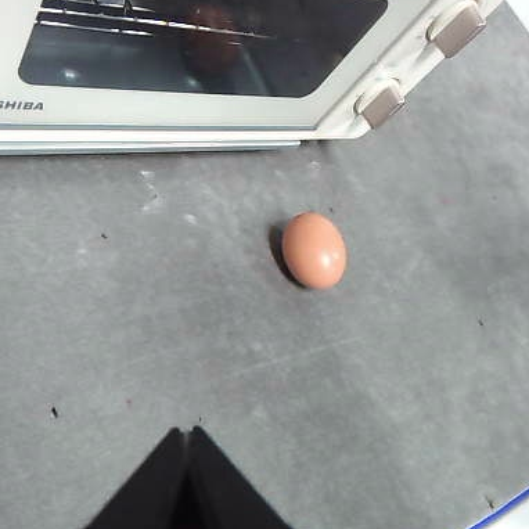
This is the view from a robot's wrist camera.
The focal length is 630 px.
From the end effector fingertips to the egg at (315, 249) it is 35 centimeters.
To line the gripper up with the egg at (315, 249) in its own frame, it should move 9 centimeters right and 6 centimeters down.
